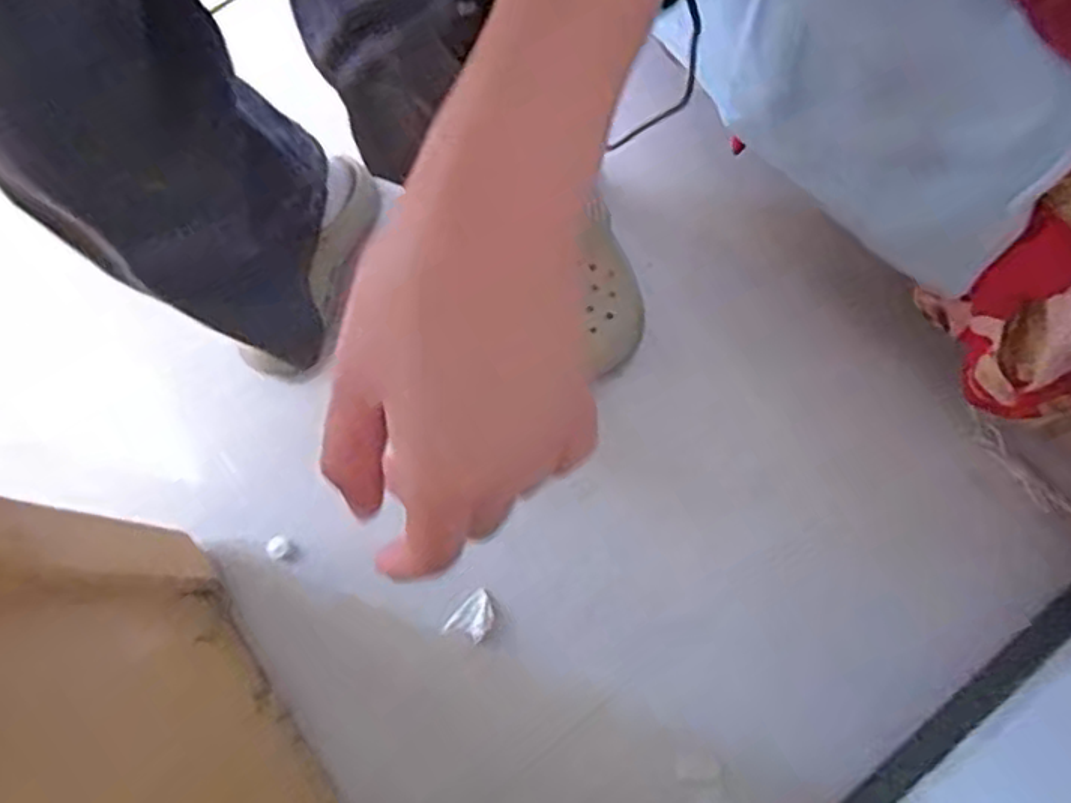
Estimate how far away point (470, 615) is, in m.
0.741
